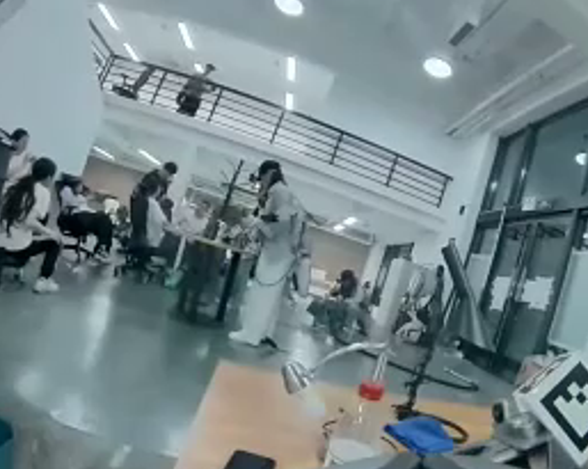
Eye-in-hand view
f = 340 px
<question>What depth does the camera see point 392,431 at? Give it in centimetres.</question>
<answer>approximately 75.2 centimetres</answer>
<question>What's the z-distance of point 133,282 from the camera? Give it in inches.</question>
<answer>approximately 169.4 inches</answer>
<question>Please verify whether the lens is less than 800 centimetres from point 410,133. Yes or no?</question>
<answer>yes</answer>
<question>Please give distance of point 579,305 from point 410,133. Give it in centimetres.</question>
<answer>approximately 385.4 centimetres</answer>
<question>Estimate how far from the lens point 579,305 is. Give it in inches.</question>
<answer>approximately 110.1 inches</answer>
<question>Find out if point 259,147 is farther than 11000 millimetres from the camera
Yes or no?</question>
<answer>no</answer>
